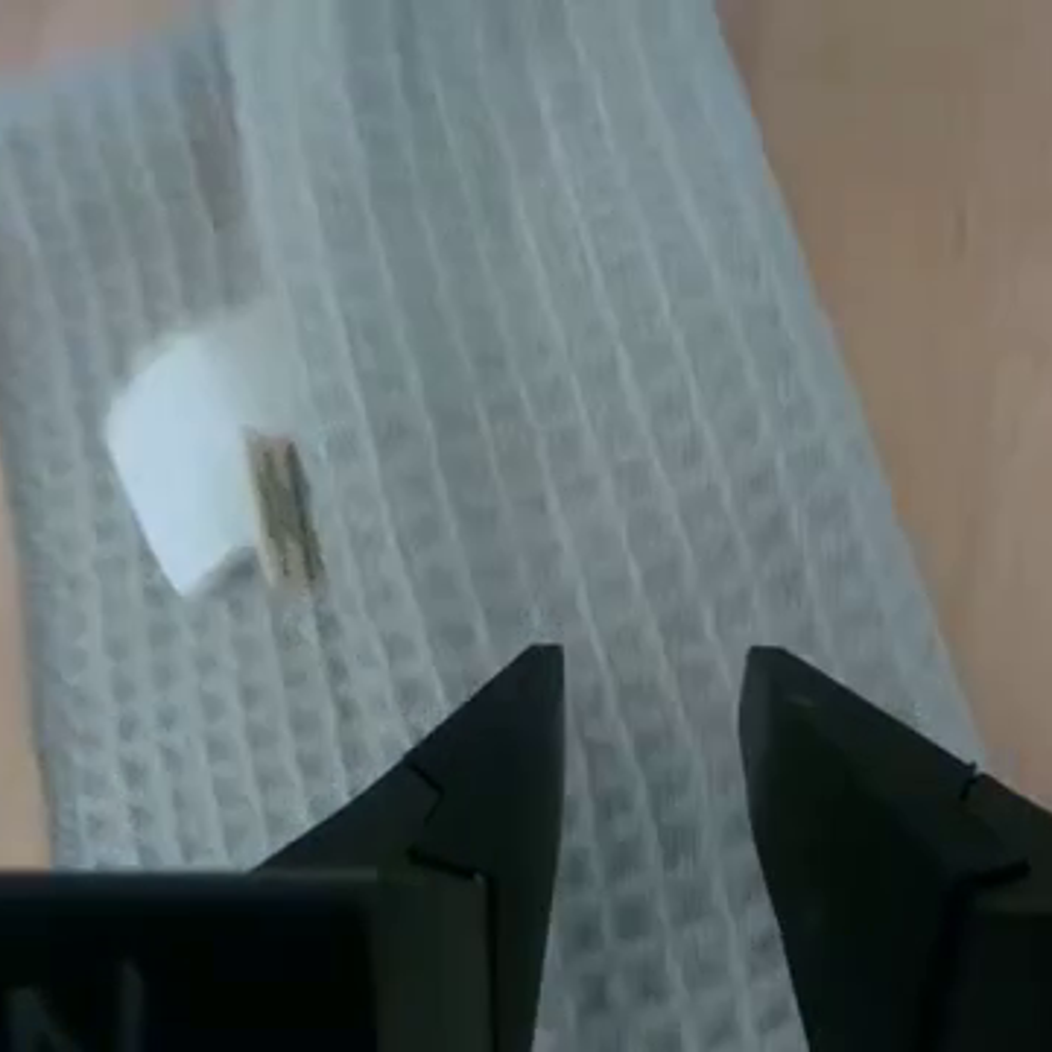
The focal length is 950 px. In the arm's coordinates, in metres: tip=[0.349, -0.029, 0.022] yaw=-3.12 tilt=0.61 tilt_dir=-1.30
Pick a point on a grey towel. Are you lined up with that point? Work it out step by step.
Grey towel: at (457, 170)
Where the gripper would land if it went straight down: (672, 711)
Error right in the picture ≈ -0.031 m
Error up in the picture ≈ 0.085 m
Picture right, in the arm's axes = (cos(yaw), sin(yaw)) = (cos(-3.12), sin(-3.12)) = (-1.000, -0.022)
Picture up, in the arm's axes = (-sin(yaw), cos(yaw)) = (0.022, -1.000)
Move = error right × picture right + error up × picture up = -0.031 × (-1.000, -0.022) + 0.085 × (0.022, -1.000) = (0.033, -0.084) m
Goal = tip + move = (0.349, -0.029) + (0.033, -0.084) = (0.382, -0.113) m
Distance to move = √(0.033² + (-0.084)²) = 0.090 m
Lined up (within 0.02 m)? 0.090 ≥ 0.02, so no
